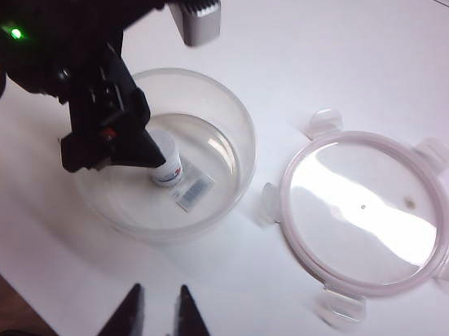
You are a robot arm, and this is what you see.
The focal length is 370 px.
**Question:** From the fingertips, how far forward (along the gripper axis) is the lid seen at (367,211)? Answer in a sentence.
**Answer:** In the gripper's forward direction, the gap from the tips to the lid seen at (367,211) measures 204 millimeters.

**Question:** Lateral shift needed to align the end effector with the lid seen at (367,211)? Answer in a sentence.
**Answer:** Lining my fingers up with the lid seen at (367,211) takes a sideways move of 167 millimeters to the right.

